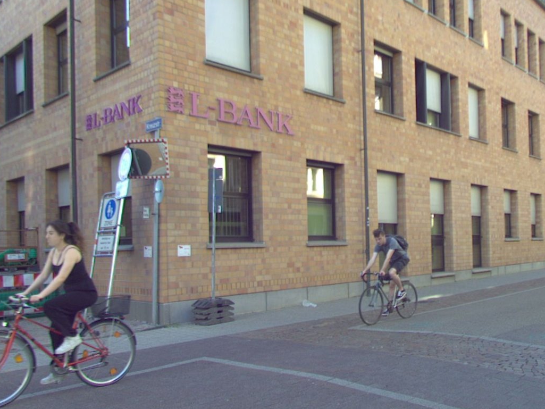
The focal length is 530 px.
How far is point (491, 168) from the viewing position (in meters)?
20.7

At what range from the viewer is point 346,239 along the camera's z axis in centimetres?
1412

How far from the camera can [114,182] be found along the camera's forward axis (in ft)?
40.5

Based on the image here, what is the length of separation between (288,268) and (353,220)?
2.81 m

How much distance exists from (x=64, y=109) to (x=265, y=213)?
571 cm

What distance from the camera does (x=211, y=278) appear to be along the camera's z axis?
10961 millimetres

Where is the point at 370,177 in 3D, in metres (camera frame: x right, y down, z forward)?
(2.82, -0.74, 15.04)

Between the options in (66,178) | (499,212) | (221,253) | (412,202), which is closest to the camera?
(221,253)

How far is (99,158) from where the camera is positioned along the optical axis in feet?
40.6

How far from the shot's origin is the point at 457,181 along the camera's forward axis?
61.1ft

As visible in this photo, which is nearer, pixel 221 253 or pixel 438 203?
pixel 221 253

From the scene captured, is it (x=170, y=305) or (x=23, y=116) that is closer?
(x=170, y=305)

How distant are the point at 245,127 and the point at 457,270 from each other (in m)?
10.3

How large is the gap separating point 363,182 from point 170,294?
6.74 m

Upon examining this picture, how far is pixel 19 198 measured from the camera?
1676 cm

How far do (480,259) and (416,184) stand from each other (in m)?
5.88

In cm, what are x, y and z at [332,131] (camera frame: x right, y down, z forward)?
(160, -185, 1400)

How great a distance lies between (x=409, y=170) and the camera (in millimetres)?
16497

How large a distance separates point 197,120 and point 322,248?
180 inches

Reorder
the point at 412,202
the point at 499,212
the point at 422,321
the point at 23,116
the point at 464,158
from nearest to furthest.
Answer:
the point at 422,321 < the point at 412,202 < the point at 23,116 < the point at 464,158 < the point at 499,212

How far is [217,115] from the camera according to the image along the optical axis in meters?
11.4

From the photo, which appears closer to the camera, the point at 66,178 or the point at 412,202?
the point at 66,178

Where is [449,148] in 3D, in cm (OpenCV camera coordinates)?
(622, -190, 1836)
